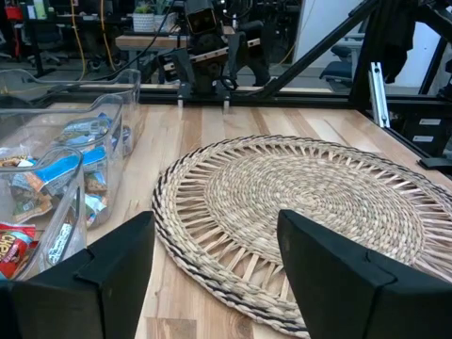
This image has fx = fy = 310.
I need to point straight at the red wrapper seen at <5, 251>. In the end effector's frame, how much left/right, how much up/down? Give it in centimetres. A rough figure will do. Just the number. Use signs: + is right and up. [-15, -8]
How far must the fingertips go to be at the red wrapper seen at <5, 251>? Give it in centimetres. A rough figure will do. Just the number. 19
